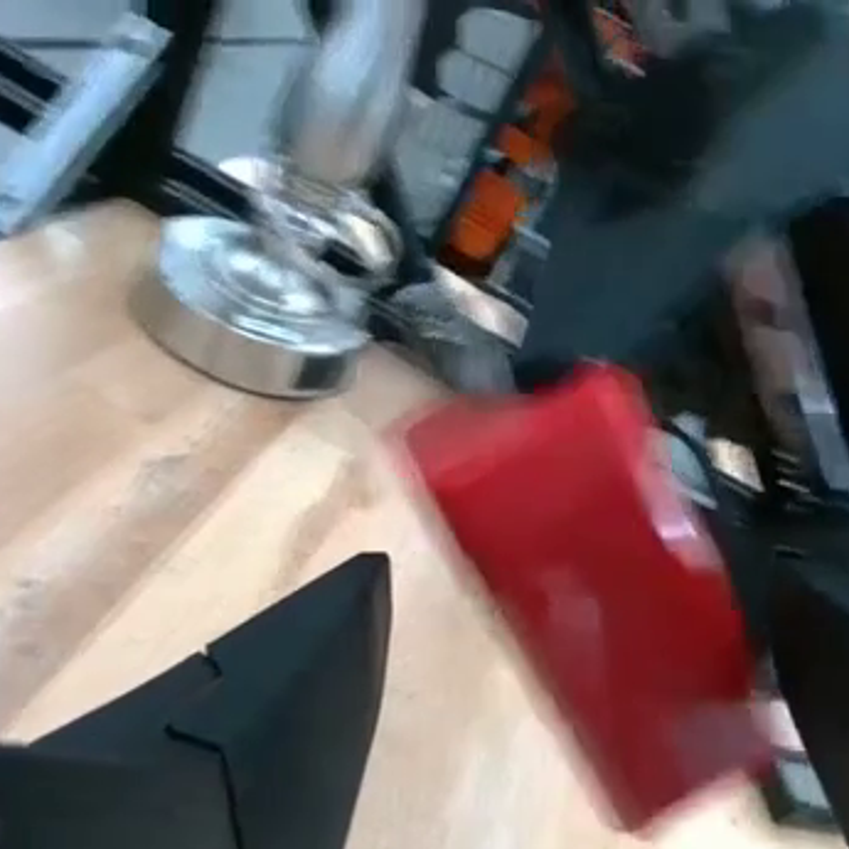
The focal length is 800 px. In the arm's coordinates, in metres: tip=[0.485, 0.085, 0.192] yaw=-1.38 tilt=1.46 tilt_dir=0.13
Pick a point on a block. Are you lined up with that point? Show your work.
Block: at (606, 604)
Where the gripper would land if it went straight down: below the image
Error right in the image ≈ -0.003 m
Error up in the image ≈ -0.017 m (measured parallel to the ground, though from here the point appears above the landing spot)
Image right, in the arm's axes = (cos(yaw), sin(yaw)) = (cos(-1.38), sin(-1.38)) = (0.190, -0.982)
Image up, in the arm's axes = (-sin(yaw), cos(yaw)) = (0.982, 0.190)
Move = error right × image right + error up × image up = -0.003 × (0.190, -0.982) + (-0.017) × (0.982, 0.190) = (-0.017, 0.000) m
New position = tip + move = (0.485, 0.085) + (-0.017, 0.000) = (0.468, 0.085) m
Length of the move = √((-0.017)² + 0.000²) = 0.017 m
Lined up (within 0.02 m)? 0.017 < 0.02, so yes
